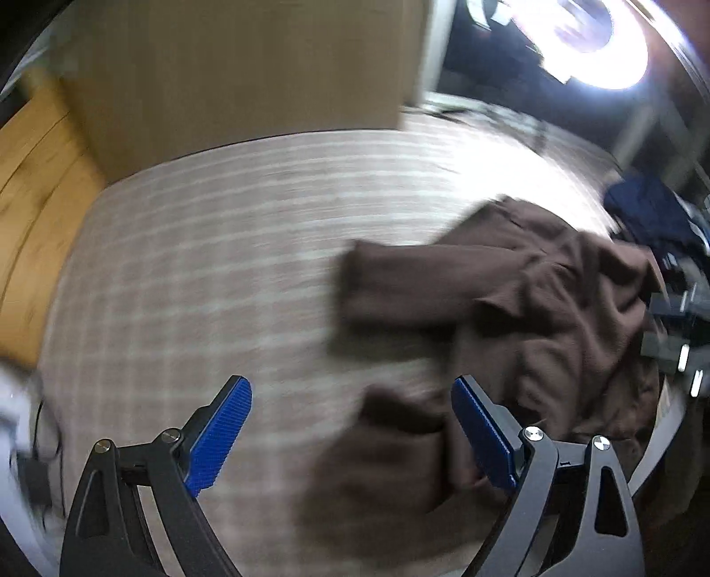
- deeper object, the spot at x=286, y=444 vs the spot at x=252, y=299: The spot at x=252, y=299.
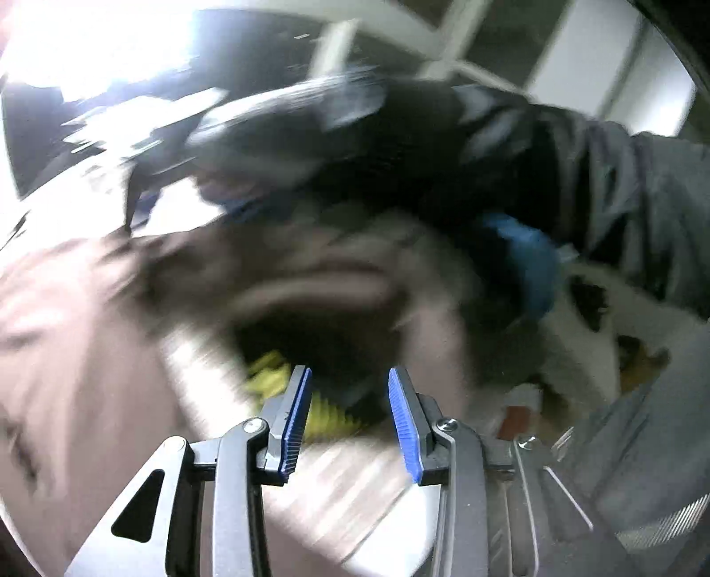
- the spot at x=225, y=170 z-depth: 13.3 cm.
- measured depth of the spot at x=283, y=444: 7.3 cm.
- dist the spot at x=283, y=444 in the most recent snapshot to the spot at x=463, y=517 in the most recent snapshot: 5.5 cm.
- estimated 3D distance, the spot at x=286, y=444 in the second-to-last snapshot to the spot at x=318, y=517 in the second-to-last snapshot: 6.3 cm.
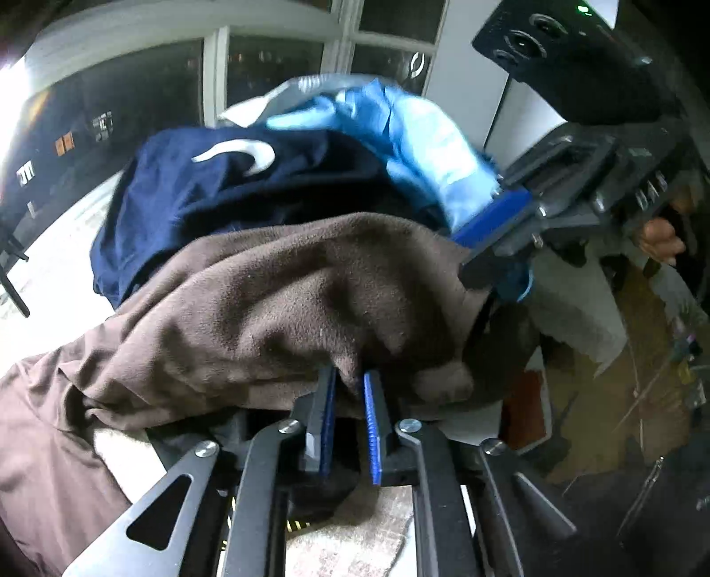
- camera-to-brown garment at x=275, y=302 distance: 11.3 cm.
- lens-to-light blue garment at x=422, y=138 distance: 23.3 cm.
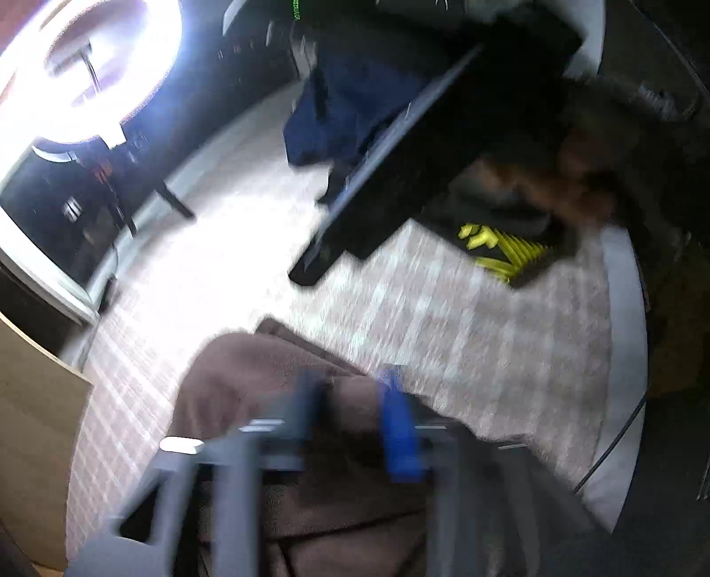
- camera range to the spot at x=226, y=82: 43.3 cm.
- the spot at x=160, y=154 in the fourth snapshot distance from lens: 38.2 cm.
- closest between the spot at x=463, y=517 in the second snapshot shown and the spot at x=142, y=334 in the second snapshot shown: The spot at x=463, y=517 in the second snapshot shown.
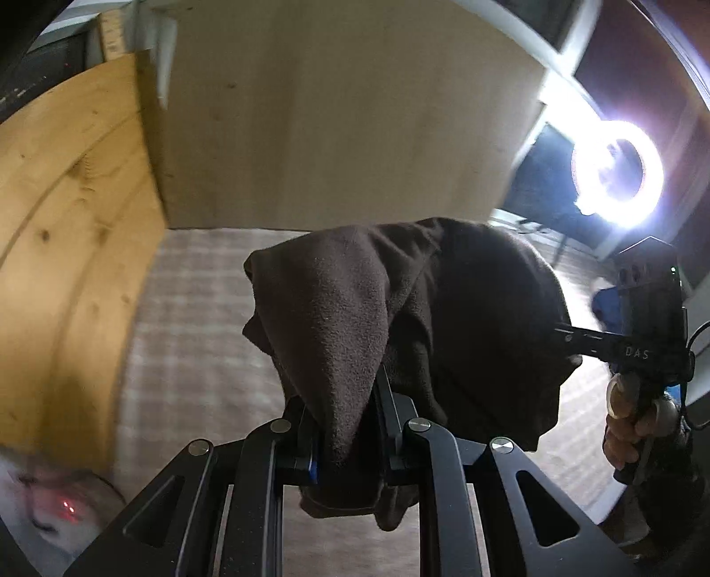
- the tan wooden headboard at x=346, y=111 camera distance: 25.7 cm.
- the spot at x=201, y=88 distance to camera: 19.6 cm.
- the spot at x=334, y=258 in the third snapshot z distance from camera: 12.0 cm.
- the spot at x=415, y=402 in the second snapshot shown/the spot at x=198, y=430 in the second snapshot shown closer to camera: The spot at x=415, y=402 in the second snapshot shown.
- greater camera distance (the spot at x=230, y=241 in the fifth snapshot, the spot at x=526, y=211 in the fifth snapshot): The spot at x=526, y=211 in the fifth snapshot.
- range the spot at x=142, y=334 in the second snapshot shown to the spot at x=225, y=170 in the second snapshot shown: 19.3 cm.
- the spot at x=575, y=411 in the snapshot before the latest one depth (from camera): 14.6 cm.
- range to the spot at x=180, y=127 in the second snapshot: 11.0 cm.
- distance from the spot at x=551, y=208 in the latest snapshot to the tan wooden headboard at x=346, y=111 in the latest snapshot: 64.8 cm.
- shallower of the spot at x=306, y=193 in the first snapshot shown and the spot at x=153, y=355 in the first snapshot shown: The spot at x=153, y=355 in the first snapshot shown.
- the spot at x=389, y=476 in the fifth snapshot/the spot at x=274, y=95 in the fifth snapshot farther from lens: The spot at x=274, y=95 in the fifth snapshot.
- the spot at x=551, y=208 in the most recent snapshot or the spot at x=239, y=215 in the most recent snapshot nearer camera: The spot at x=239, y=215 in the most recent snapshot.
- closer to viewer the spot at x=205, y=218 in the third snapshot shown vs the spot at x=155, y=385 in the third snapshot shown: The spot at x=155, y=385 in the third snapshot shown.
